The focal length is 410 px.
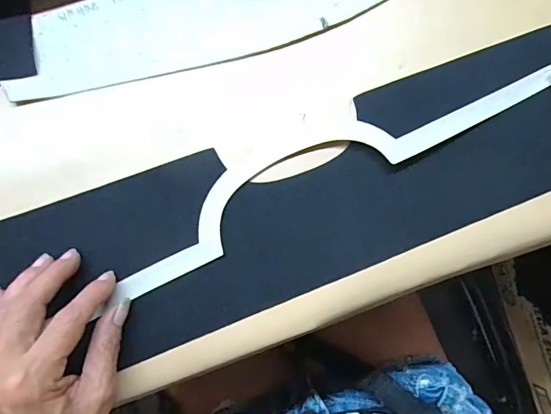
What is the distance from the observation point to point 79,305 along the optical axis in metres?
0.239

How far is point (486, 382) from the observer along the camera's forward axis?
2.303 ft

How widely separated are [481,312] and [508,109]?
20.97 inches

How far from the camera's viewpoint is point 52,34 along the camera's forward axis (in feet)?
0.965

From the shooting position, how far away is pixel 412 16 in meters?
0.302

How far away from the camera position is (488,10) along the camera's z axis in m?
0.307

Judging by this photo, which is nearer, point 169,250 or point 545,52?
point 169,250

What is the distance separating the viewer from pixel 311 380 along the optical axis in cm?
39.4

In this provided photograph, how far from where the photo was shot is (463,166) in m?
0.281

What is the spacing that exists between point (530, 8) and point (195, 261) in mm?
317

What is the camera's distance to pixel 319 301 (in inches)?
11.58

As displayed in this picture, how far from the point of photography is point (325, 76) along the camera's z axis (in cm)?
29.6

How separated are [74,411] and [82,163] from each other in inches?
6.14

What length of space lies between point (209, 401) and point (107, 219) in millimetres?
230

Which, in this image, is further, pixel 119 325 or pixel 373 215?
pixel 373 215

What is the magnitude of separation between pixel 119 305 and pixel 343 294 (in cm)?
15.3

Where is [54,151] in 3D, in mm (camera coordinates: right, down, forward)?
(-152, -38, 288)

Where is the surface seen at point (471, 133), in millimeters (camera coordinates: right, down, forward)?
(140, -53, 286)

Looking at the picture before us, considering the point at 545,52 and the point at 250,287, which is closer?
the point at 250,287

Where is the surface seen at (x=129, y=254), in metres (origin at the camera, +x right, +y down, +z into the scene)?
(-0.097, 0.031, 0.275)
